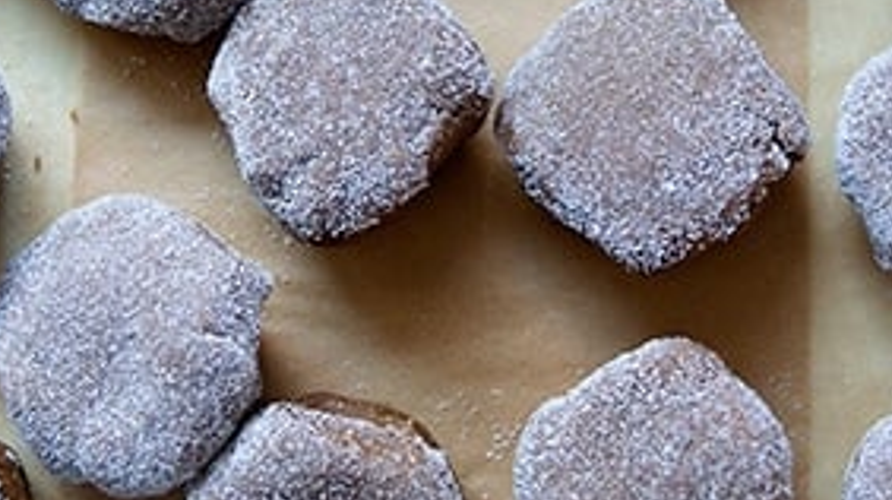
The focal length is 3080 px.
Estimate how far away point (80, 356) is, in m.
0.668
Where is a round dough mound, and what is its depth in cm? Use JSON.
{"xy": [656, 495], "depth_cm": 66.1}
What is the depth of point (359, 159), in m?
0.667
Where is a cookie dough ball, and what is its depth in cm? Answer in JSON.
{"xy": [650, 121], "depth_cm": 66.7}
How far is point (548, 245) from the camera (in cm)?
69.4
